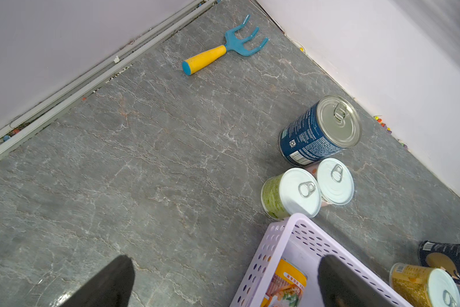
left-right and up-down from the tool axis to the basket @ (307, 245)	14.2cm to the right; 18.4cm down
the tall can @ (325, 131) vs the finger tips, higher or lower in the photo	higher
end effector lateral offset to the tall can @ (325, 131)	15.3cm to the right
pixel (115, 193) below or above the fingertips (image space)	above
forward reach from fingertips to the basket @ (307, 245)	16.2cm
